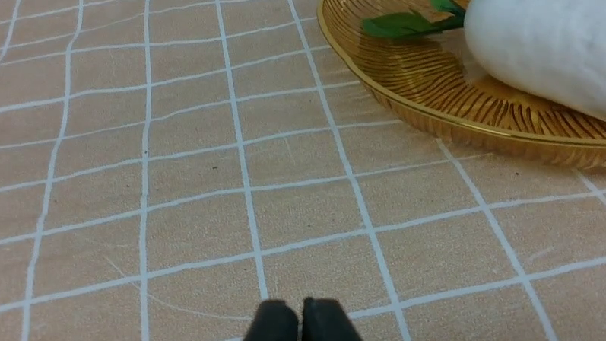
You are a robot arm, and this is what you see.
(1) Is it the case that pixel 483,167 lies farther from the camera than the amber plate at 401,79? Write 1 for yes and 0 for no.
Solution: 0
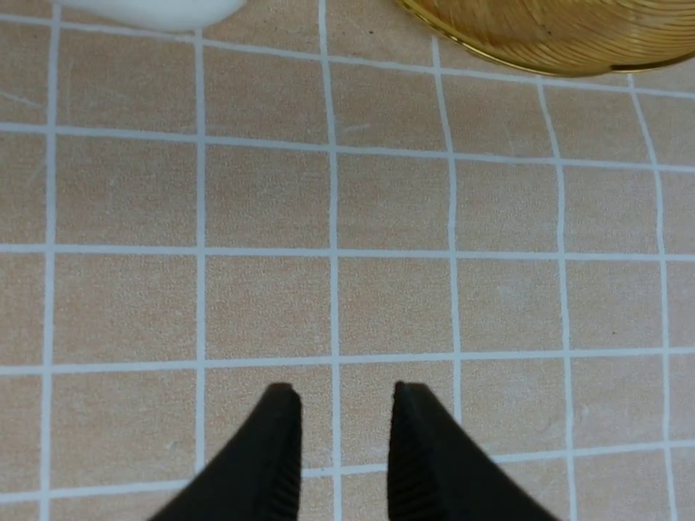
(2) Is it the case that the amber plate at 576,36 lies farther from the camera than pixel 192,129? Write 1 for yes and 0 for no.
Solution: 1
